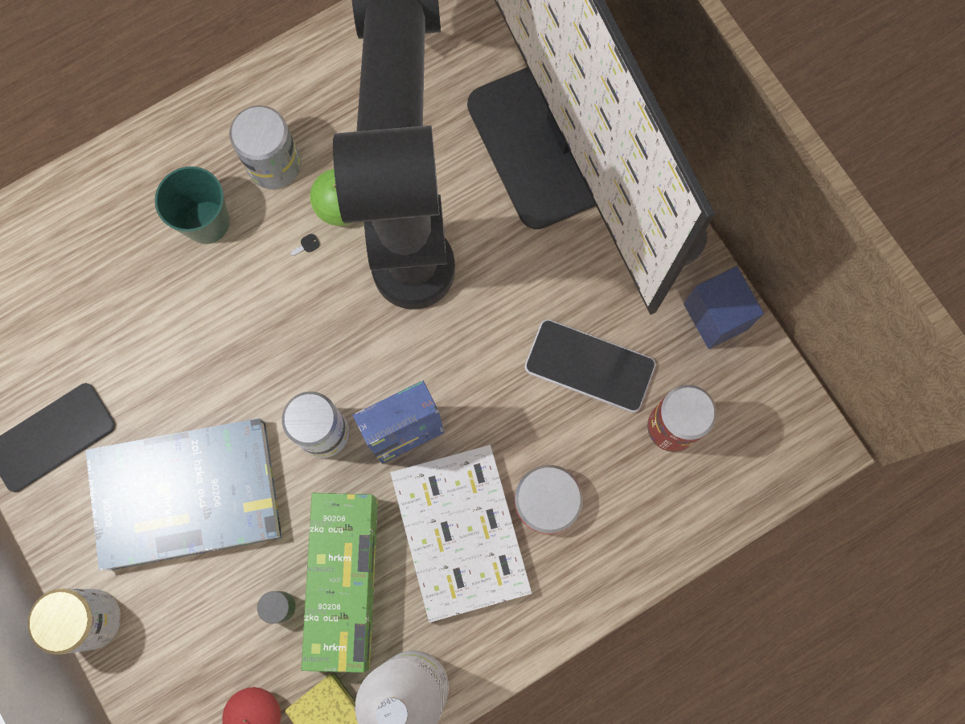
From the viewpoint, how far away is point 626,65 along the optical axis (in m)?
1.037

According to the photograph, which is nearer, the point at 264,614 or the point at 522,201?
the point at 264,614

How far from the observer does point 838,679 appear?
6.849 feet

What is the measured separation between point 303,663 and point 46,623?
29.7 centimetres

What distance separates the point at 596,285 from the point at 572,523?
31.9 cm

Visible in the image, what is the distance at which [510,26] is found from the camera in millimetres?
1415

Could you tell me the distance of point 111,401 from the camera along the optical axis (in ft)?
4.641

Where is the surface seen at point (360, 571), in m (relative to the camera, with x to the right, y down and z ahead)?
(-0.145, 0.250, 1.298)

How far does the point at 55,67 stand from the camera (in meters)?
2.359

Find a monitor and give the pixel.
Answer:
(597, 137)

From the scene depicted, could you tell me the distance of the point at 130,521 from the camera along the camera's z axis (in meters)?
1.348

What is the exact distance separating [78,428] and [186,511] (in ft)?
0.618

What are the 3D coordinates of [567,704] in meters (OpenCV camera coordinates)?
(0.162, 0.654, 2.080)

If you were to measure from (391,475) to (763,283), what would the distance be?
21.58 inches

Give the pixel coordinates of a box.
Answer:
(400, 422)

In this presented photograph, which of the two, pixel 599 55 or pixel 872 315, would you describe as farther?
pixel 872 315

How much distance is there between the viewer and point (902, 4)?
7.818 feet

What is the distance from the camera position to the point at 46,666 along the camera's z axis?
51.82 inches

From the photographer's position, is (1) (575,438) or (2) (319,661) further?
(1) (575,438)
